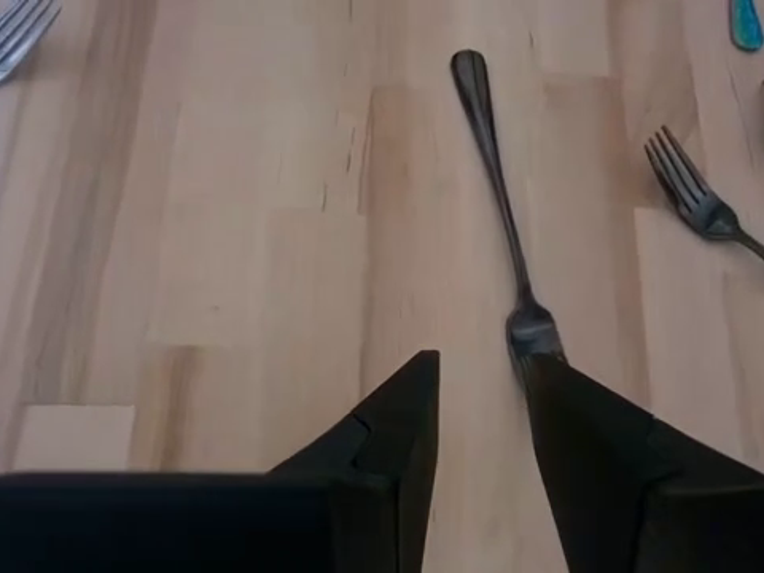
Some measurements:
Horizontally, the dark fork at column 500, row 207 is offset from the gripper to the right.
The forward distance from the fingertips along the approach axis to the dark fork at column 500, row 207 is 16.3 cm.
